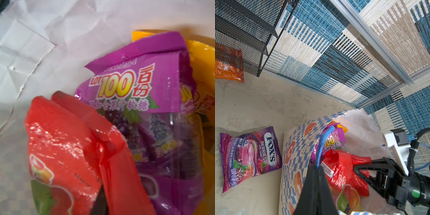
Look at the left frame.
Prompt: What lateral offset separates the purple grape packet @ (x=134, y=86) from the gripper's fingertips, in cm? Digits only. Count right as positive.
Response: 1.7

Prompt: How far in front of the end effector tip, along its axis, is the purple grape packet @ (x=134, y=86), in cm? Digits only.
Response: 5.2

